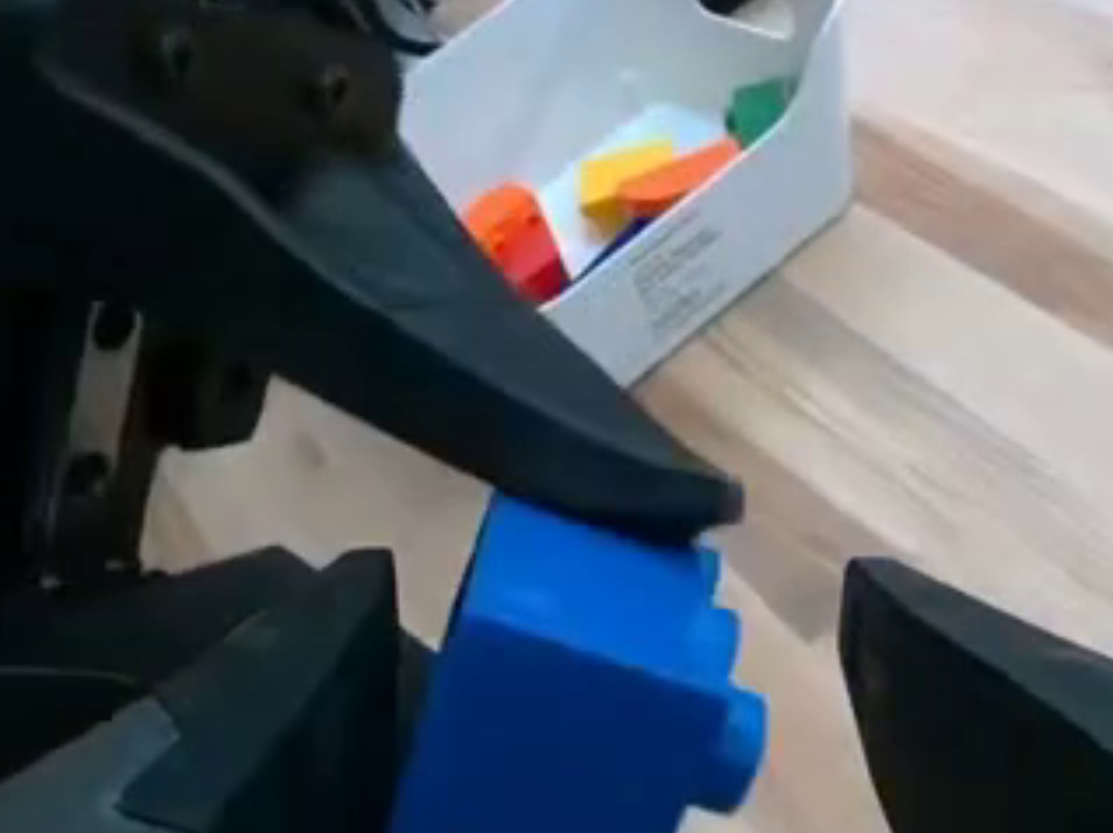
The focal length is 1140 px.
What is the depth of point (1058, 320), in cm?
35.6
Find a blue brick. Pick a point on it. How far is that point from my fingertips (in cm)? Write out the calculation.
Where the fingertips would meet: at (633, 598), depth ~ 10.9 cm
Blue brick: at (593, 733), depth ~ 8.2 cm
Forward = object depth - fingertip depth = 8.2 - 10.9 = -2.7 cm
Right of the fingertips ~ -0.5 cm
Down from the fingertips ~ 0.5 cm
Distance = sqrt(forward**2 + right**2 + down**2) = sqrt((-2.7)**2 + (-0.5)**2 + 0.5**2) = 2.8 cm
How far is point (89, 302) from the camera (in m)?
0.127
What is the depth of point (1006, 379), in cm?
34.9
